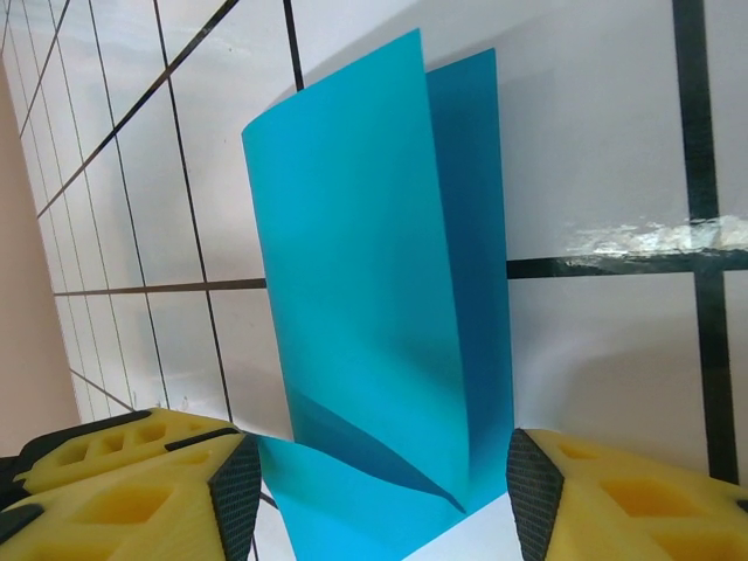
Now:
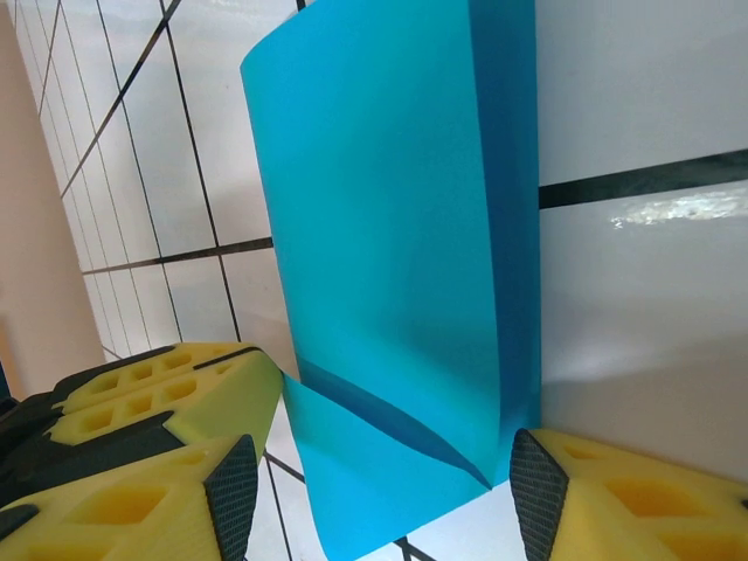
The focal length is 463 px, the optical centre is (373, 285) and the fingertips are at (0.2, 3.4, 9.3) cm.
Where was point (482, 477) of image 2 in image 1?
[457, 503]
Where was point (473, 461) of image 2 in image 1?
[447, 487]
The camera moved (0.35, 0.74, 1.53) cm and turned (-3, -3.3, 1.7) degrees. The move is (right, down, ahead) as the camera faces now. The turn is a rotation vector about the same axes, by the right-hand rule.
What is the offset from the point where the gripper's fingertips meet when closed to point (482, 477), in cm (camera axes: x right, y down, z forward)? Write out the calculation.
Match in image 1: (457, 503)
Lens distortion: small
Corrected for the turn = (457, 503) rotated by (3, 3.3, -1.7) degrees = (489, 474)
Shift in x = 489 - 482 = 7 px, too small to triangulate
Depth by eye ≈ 9.8 cm
Right of the camera = (x - centre x) × depth / focal length = (482 - 373) × 9.8 / 463 = 2.3 cm
Down from the camera = (y - centre y) × depth / focal length = (477 - 285) × 9.8 / 463 = 4.1 cm
From the fingertips = (right, down, depth) - fingertips = (2.3, 4.1, 9.8) - (0.2, 3.4, 9.3) = (2.1, 0.7, 0.5) cm
Between the fingers? maybe
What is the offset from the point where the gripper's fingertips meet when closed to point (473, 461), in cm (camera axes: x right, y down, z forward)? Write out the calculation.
Match in image 1: (447, 487)
Lens distortion: small
Corrected for the turn = (447, 487) rotated by (3, 3.3, -1.7) degrees = (478, 458)
Shift in x = 478 - 473 = 5 px, too small to triangulate
Depth by eye ≈ 9.8 cm
Right of the camera = (x - centre x) × depth / focal length = (473 - 373) × 9.8 / 463 = 2.1 cm
Down from the camera = (y - centre y) × depth / focal length = (461 - 285) × 9.8 / 463 = 3.7 cm
From the fingertips = (right, down, depth) - fingertips = (2.1, 3.7, 9.8) - (0.2, 3.4, 9.3) = (1.9, 0.3, 0.5) cm
Between the fingers? yes
